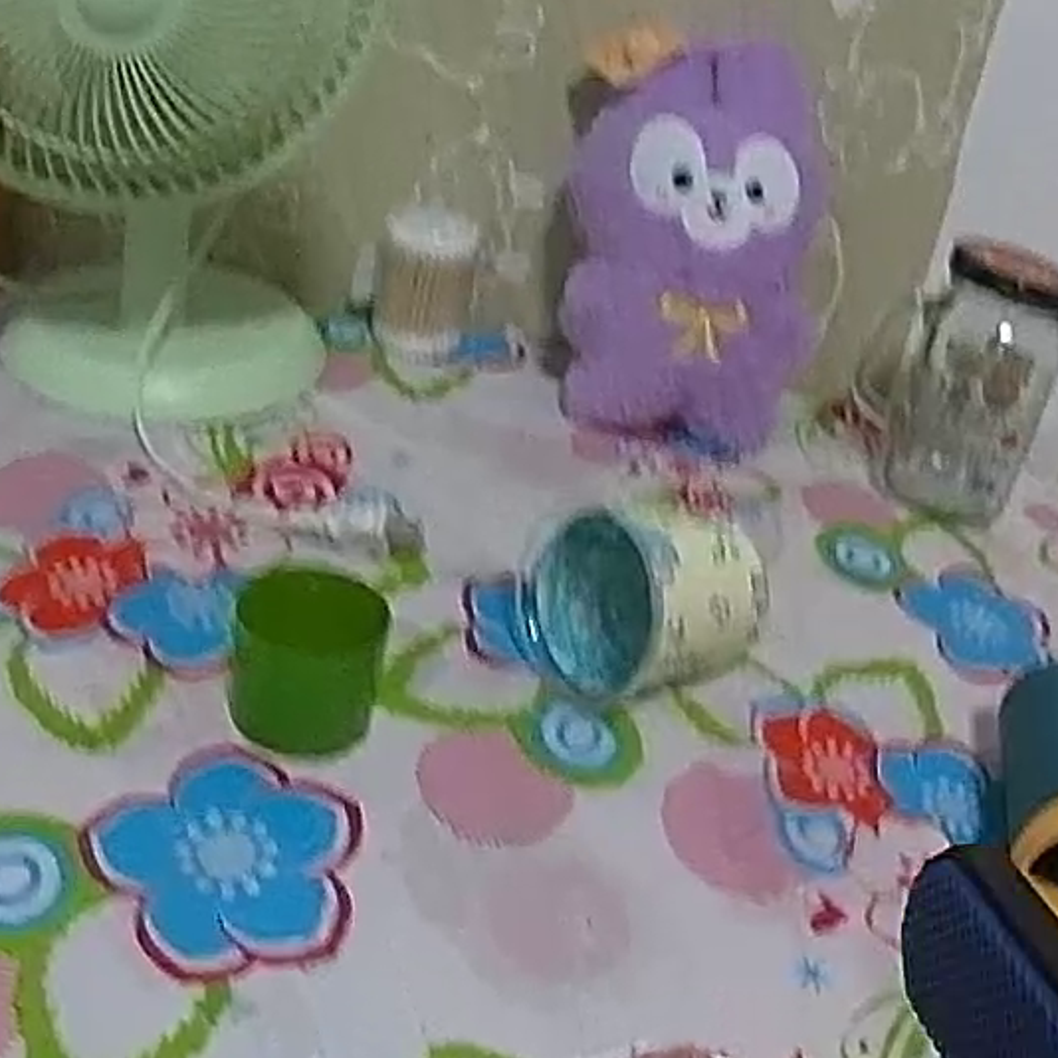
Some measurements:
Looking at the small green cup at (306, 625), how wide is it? 0.047 m
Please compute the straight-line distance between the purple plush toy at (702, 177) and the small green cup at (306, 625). 0.341 m
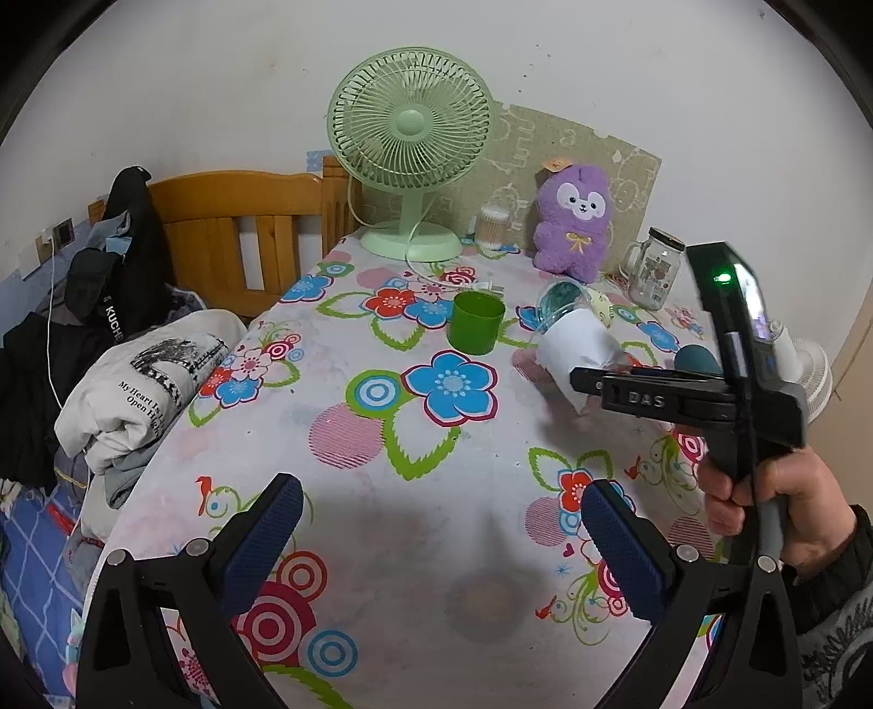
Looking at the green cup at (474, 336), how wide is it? 0.048 m
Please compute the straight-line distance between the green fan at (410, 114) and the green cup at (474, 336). 0.289 m
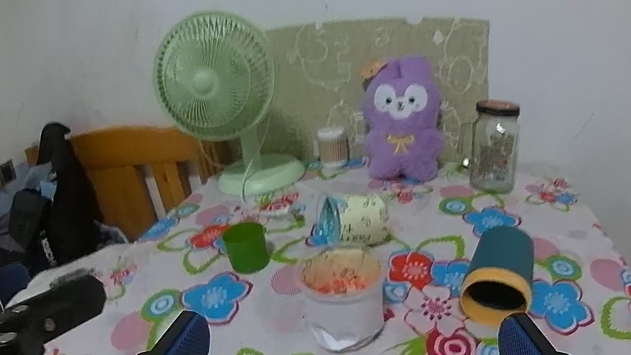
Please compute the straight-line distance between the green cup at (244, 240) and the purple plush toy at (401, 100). 0.351 m
